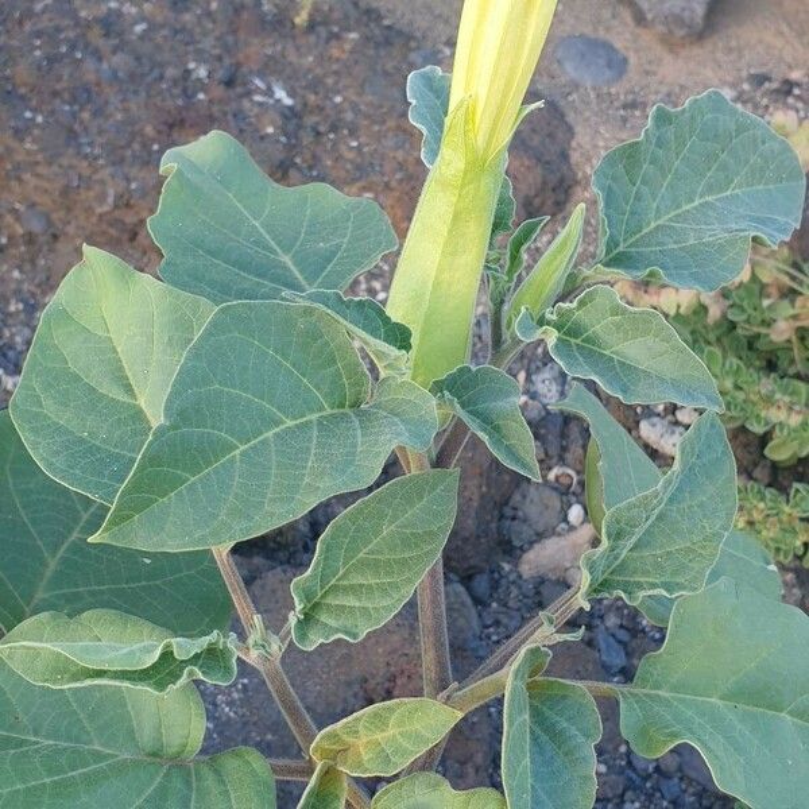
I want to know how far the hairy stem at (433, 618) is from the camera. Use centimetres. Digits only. 71.5
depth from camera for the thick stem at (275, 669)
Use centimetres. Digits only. 64.9
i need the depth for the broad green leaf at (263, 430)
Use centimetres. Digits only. 57.9
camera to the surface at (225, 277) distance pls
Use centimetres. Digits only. 68.2
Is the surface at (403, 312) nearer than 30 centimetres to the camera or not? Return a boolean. false
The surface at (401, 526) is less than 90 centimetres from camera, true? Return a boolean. true
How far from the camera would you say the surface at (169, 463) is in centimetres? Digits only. 56.0
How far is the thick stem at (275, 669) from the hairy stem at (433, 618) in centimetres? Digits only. 8.6
